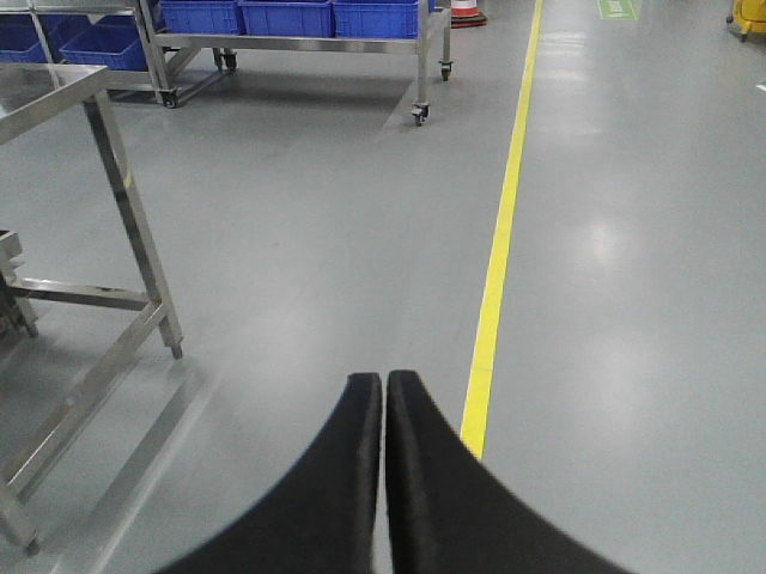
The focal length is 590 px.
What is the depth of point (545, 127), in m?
2.883
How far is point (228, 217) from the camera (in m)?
2.245
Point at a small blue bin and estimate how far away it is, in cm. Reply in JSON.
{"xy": [113, 47], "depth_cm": 352.6}
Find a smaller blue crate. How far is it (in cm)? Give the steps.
Location: (291, 20)
Opposite edges: (244, 18), (333, 18)
Size in the image = 333 - 244 = 89 px
True size ~ 46.5 cm
Depth = focal length * true size / size in the image = 590 * 46.5 / 89 = 308.3 cm
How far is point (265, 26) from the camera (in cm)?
297.5
